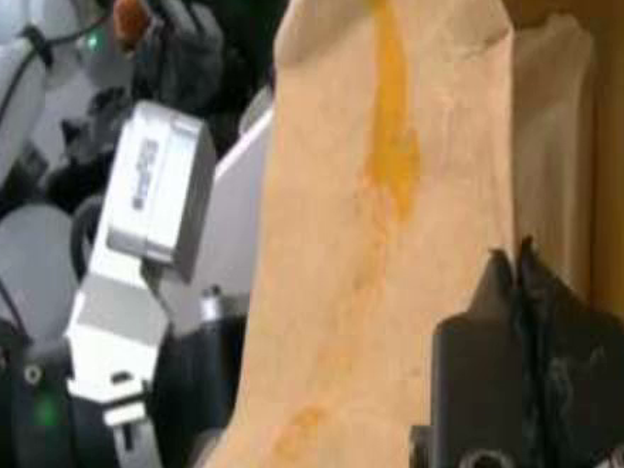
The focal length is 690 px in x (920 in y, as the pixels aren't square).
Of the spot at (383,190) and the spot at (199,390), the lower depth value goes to the spot at (383,190).
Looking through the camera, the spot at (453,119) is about 0.147m away.
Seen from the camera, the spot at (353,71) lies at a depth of 0.168m.
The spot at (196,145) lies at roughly 0.263m from the camera.
